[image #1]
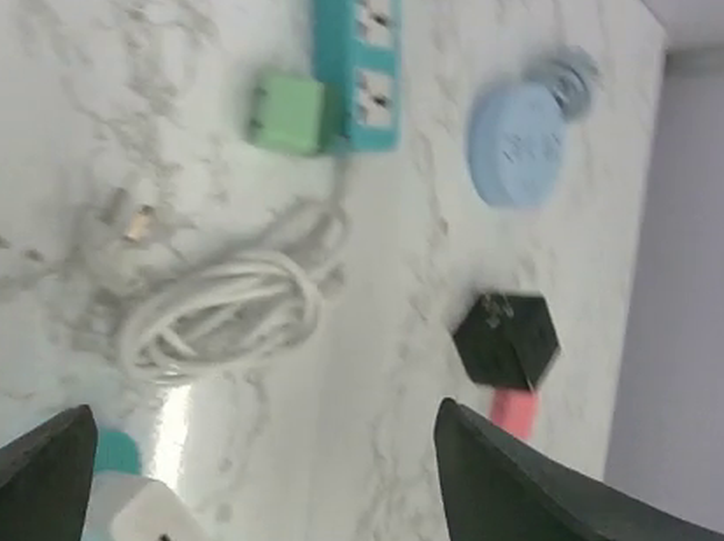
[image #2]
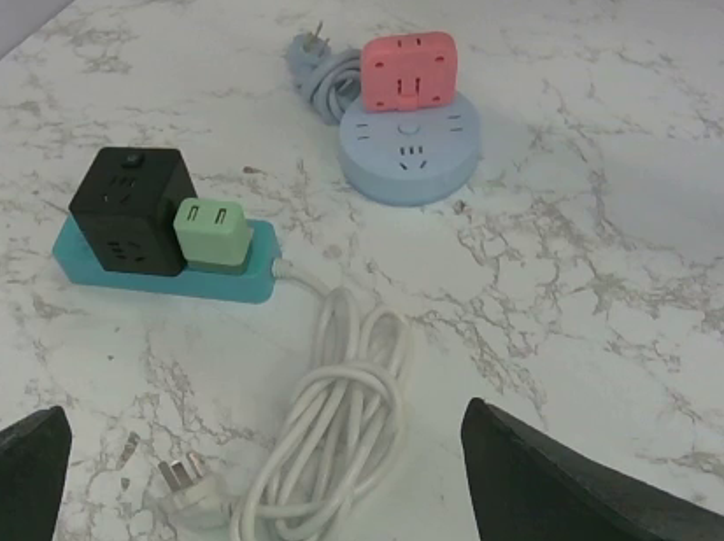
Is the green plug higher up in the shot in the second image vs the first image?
no
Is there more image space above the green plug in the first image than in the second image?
no
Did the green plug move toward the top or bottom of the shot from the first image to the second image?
bottom
